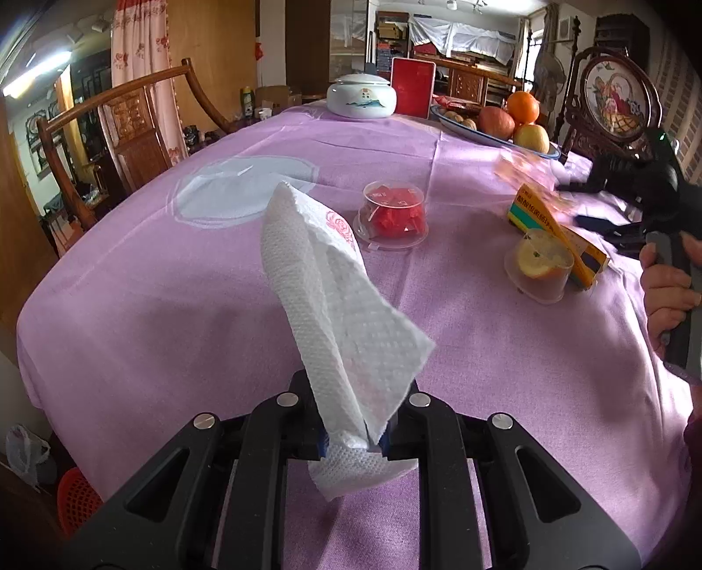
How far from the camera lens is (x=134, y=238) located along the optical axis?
0.178 m

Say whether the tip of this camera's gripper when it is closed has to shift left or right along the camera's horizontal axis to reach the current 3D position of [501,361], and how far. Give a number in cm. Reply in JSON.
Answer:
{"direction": "right", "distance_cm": 8.0}

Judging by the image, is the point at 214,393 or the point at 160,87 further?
the point at 160,87

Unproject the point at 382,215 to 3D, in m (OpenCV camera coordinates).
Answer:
(0.021, -0.044, 0.177)

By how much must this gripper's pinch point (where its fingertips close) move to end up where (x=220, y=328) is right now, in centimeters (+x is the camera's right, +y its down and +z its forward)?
(-7.0, -0.9, 0.0)

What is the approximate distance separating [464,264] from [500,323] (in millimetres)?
51

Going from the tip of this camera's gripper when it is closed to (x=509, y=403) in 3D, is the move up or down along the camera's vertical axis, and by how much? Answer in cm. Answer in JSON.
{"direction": "down", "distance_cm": 2.6}

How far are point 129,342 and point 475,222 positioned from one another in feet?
0.886

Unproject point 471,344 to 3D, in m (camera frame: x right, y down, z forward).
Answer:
(0.064, 0.034, 0.131)

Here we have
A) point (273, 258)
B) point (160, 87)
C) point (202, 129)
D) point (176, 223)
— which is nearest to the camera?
point (273, 258)

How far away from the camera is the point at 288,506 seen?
0.250 feet

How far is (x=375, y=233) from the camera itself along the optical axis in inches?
7.29

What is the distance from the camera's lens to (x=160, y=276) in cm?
15.1

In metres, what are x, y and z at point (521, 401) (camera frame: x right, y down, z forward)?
(0.085, 0.061, 0.107)

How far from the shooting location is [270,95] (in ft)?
5.879

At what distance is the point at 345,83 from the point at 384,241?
408 millimetres

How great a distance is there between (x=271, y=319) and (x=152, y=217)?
7.13 inches

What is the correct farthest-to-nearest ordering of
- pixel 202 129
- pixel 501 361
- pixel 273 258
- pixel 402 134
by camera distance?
pixel 202 129 → pixel 402 134 → pixel 501 361 → pixel 273 258

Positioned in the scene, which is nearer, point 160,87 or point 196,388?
point 196,388

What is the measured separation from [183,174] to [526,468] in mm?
377

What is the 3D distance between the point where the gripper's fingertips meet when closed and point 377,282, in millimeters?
47

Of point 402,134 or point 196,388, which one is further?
point 402,134

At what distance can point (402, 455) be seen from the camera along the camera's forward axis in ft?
0.211

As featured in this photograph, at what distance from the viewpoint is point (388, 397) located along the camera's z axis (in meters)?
0.073

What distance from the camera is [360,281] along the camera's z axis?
0.087 meters

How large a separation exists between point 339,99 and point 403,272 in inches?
16.52

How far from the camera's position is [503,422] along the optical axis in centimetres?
6.3
